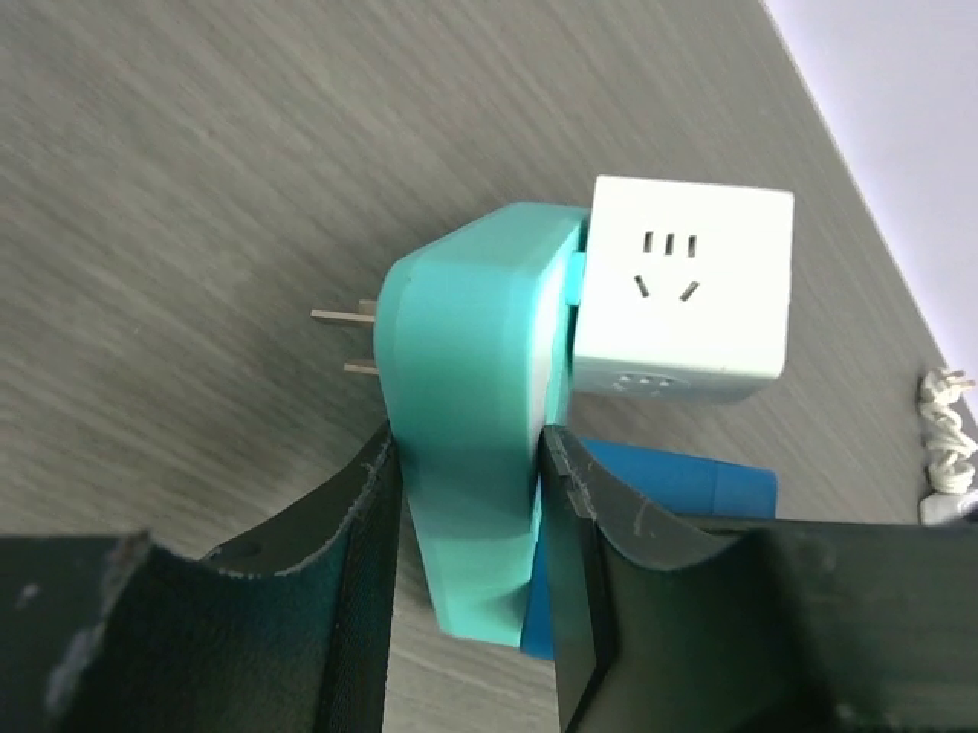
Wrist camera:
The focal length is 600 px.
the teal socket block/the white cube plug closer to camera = The teal socket block
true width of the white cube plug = 6.0 cm
